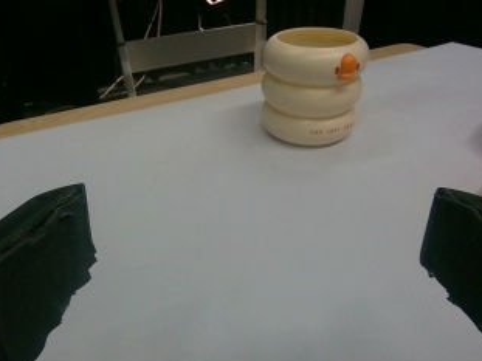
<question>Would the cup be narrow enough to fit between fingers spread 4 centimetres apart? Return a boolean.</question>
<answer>False</answer>
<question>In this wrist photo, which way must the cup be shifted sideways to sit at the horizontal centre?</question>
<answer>left</answer>
